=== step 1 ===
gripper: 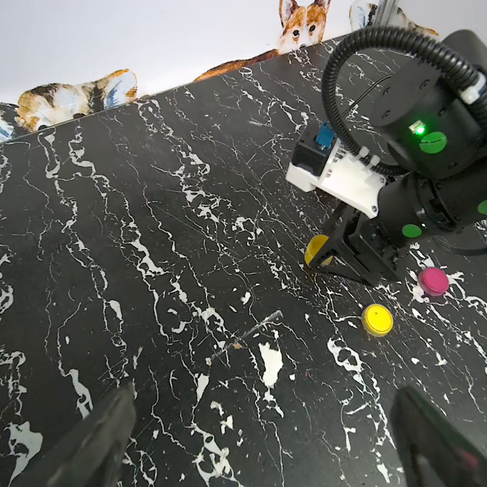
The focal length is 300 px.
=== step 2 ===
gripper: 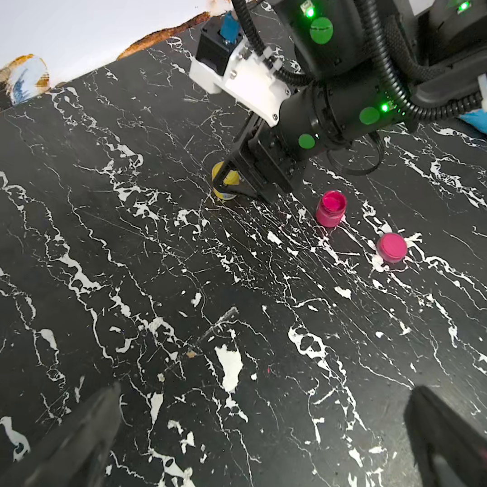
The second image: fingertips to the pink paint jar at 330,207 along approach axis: 28 cm
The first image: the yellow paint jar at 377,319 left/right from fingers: right: 13 cm
